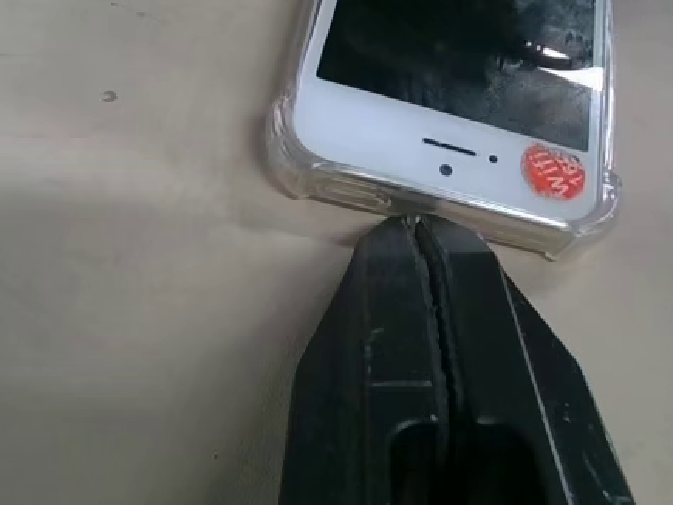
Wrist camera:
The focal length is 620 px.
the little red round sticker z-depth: 10.4 cm.
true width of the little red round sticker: 1.2 cm.
